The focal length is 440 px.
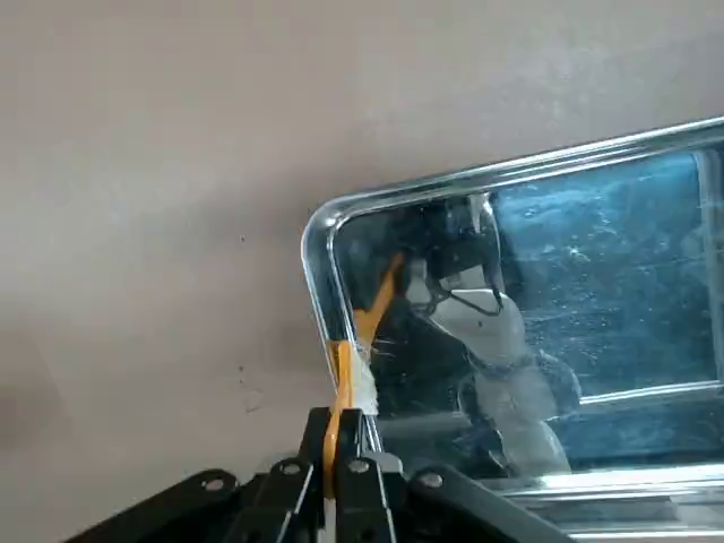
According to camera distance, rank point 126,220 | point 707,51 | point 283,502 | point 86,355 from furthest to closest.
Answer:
point 86,355, point 126,220, point 707,51, point 283,502

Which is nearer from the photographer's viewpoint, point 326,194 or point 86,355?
point 326,194

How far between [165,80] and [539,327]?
23.9 cm

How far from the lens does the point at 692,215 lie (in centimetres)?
20.4

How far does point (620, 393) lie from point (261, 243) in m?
0.211

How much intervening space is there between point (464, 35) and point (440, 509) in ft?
0.651

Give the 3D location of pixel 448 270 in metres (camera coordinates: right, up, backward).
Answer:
(0.045, 0.001, -0.232)

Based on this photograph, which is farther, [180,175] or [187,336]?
[187,336]

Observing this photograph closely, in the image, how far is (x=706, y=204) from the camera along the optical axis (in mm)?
202

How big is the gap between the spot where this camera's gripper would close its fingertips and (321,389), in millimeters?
111

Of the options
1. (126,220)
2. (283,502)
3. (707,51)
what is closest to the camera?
(283,502)

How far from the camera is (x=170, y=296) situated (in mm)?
266

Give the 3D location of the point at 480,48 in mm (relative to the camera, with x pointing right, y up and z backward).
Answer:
(55, 106, -204)

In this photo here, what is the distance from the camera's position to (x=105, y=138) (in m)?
0.247

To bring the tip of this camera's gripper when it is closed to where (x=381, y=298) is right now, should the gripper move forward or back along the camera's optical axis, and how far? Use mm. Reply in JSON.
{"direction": "forward", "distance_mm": 85}

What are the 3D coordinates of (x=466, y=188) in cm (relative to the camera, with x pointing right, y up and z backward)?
(5.1, 4.2, -21.5)

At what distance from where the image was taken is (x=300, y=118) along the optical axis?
22.6 cm

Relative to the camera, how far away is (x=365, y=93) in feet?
0.714

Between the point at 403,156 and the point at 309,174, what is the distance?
50 mm

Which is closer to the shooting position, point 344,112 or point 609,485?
point 344,112

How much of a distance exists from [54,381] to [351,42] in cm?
29.3

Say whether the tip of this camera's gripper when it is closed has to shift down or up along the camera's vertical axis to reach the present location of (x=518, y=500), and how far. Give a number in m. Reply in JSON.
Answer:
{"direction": "down", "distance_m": 0.079}

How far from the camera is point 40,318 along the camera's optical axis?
0.287 meters

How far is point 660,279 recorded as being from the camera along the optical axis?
0.214 metres

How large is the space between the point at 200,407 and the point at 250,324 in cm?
7.3

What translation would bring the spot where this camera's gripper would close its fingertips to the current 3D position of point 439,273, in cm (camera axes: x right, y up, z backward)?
(4.9, 5.5, -7.7)

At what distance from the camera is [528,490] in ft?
0.843
